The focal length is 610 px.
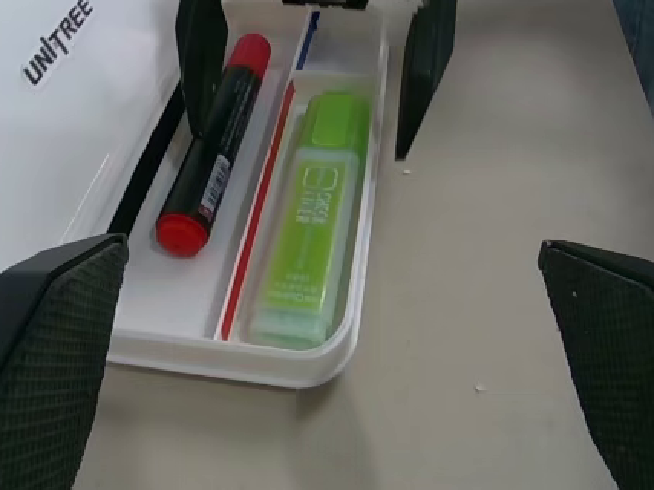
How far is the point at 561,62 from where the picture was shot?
0.27 meters

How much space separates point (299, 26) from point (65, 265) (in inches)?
8.69

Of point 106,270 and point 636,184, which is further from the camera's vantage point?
point 636,184

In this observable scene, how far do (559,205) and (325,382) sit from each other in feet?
0.36

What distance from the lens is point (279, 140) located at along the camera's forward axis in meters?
0.23

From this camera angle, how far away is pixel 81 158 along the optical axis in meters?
0.19

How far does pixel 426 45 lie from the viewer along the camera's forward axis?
20.0 cm

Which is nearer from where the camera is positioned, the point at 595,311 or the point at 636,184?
the point at 595,311

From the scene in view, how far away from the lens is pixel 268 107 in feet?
0.81

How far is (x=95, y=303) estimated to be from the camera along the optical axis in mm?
86

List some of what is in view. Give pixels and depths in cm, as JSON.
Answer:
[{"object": "green highlighter", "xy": [311, 215], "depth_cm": 19.8}, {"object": "red marker", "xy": [210, 146], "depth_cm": 21.5}]

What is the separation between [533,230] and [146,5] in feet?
0.52

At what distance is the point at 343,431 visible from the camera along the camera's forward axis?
16.7 cm

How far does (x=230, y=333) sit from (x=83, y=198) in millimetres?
65

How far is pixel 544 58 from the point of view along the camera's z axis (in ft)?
0.90

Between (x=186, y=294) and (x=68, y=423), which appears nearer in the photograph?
(x=68, y=423)

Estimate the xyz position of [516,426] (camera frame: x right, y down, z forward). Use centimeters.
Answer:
(5.1, 4.9, 16.7)

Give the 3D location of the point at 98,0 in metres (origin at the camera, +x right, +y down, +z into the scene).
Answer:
(-0.078, -0.083, 0.197)
